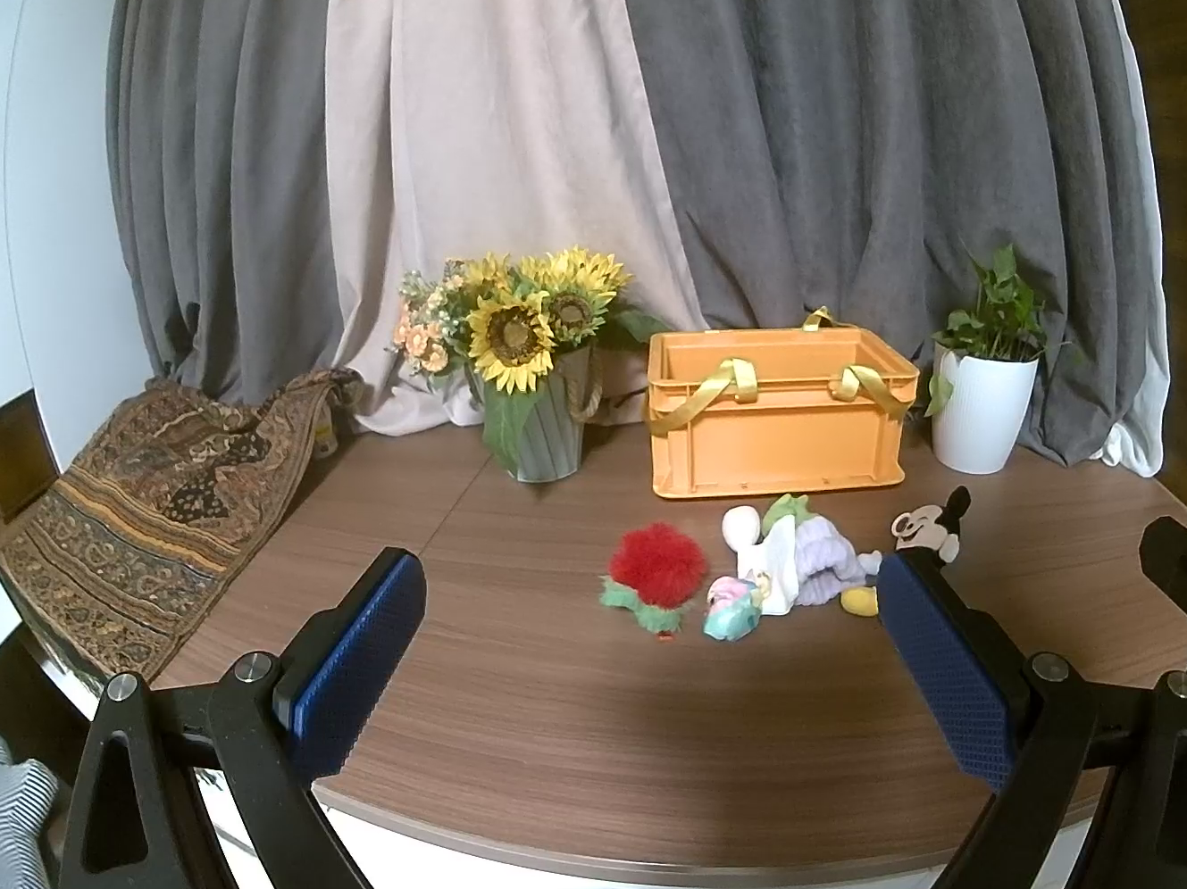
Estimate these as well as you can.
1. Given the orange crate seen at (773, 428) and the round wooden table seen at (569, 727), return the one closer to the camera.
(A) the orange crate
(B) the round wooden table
B
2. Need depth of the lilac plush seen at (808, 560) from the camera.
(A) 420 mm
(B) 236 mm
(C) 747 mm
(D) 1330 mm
A
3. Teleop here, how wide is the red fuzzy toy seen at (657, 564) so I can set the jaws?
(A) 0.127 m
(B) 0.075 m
B
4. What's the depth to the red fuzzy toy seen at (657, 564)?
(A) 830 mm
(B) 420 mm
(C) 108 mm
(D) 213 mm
B
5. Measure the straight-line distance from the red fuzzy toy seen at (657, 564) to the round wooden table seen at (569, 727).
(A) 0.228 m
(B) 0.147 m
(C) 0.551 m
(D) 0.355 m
B
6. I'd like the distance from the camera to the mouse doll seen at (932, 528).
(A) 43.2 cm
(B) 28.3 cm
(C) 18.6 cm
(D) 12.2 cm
A
